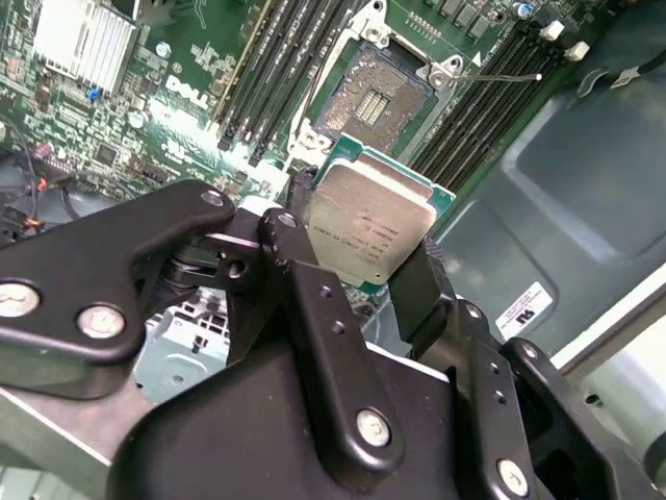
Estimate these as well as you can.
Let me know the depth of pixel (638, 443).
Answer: 33.4 cm.
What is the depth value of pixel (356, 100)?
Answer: 24.9 cm.
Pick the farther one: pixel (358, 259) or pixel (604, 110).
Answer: Pixel (604, 110).
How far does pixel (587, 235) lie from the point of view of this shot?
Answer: 18.8 cm.
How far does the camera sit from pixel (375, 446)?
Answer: 6.1 cm.
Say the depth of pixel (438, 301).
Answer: 13.0 cm.
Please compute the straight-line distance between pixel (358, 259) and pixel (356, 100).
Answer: 13.3 cm.
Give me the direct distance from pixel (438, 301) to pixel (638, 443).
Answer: 33.1 cm.
